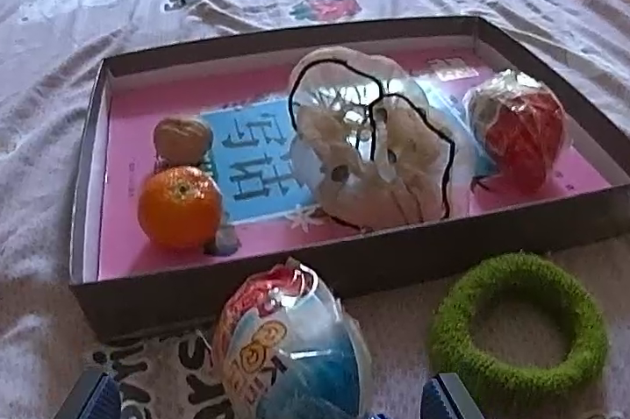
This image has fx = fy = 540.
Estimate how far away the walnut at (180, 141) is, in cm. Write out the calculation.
Actual span ≈ 3.4 cm
Edges: (153, 141), (211, 141)
Span in the image = 211 - 153 = 58 px
Depth = focal length · actual span / span in the image = 540 · 3.4 / 58 = 31.7 cm
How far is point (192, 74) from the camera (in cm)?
38.6
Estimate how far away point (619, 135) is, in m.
0.271
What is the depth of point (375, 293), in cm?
24.0
